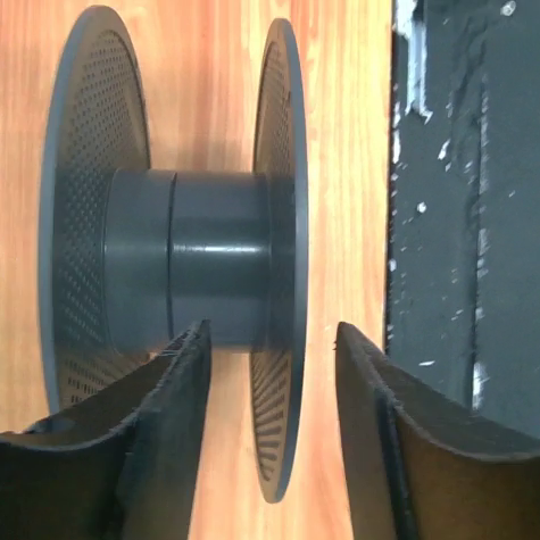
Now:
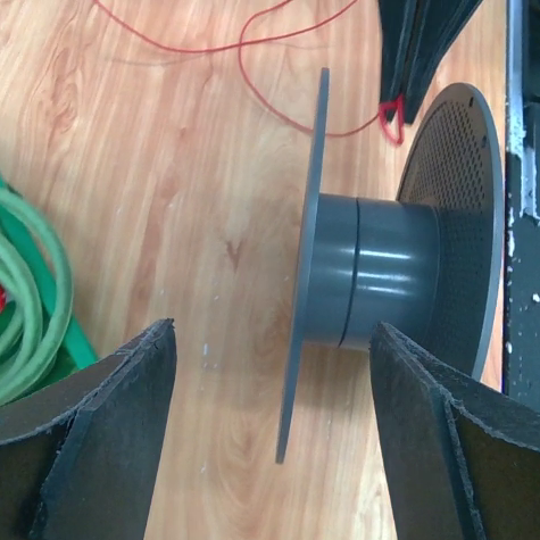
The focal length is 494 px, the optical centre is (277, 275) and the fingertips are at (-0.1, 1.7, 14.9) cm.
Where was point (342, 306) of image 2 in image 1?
[163, 306]
